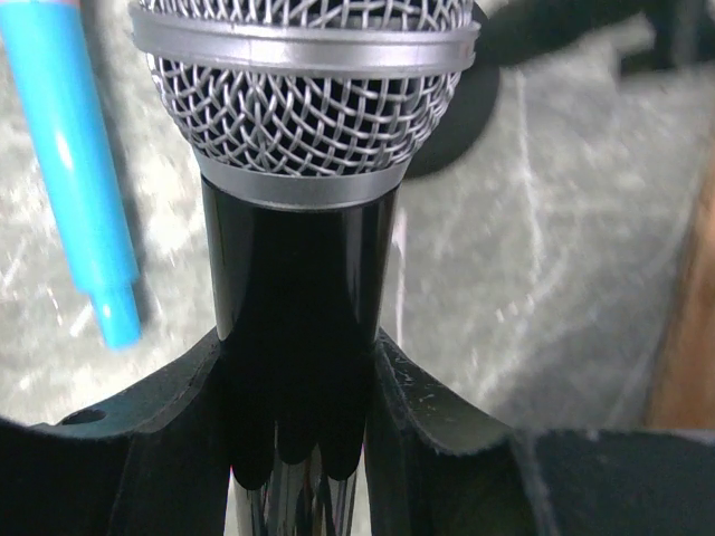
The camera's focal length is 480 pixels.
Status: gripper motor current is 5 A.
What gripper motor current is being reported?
The reported gripper motor current is 5 A.
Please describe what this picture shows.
The picture shows a black microphone with a silver mesh head between dark gripper fingers, above a grey marbled surface with a blue object to the left.
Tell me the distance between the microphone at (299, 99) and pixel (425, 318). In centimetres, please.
25.5
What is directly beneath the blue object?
A grey marbled surface
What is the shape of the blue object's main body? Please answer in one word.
Cylindrical
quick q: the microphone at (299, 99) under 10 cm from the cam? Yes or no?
Yes
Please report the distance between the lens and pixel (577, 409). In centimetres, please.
35.8
